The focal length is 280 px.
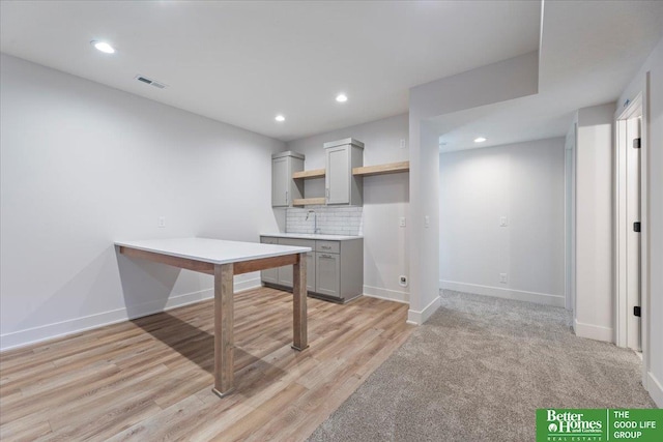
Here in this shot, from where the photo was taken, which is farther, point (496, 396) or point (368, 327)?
point (368, 327)

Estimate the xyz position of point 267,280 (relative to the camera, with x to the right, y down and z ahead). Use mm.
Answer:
(-1031, 956, 4586)

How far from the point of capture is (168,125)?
11.9ft

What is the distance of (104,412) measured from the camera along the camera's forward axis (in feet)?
5.56

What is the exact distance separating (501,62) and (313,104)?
203 cm

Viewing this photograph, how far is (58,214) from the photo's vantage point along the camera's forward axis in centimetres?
276

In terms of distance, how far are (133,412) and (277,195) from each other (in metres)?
3.61

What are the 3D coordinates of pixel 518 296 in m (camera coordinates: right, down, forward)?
(2.56, 1.04, 3.89)

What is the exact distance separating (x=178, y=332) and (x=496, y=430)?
2777 millimetres

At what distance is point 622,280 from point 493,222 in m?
1.70

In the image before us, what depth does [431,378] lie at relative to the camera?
2.02 m

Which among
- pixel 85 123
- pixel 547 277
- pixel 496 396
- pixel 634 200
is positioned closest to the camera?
pixel 496 396

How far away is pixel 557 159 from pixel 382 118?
2317 mm

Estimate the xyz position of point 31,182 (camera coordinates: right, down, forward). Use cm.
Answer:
(-276, -35, 261)

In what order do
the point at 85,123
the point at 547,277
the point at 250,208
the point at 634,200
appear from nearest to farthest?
the point at 634,200
the point at 85,123
the point at 547,277
the point at 250,208

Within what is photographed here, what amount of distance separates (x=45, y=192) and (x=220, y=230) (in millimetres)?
1892

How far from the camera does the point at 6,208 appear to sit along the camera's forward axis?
249cm

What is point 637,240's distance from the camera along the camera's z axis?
242cm

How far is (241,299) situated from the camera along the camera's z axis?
398cm

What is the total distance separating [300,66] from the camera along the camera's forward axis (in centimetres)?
268

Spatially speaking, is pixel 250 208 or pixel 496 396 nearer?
pixel 496 396

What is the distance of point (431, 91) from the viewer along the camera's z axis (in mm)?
2943

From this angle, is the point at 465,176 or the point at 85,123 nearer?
the point at 85,123
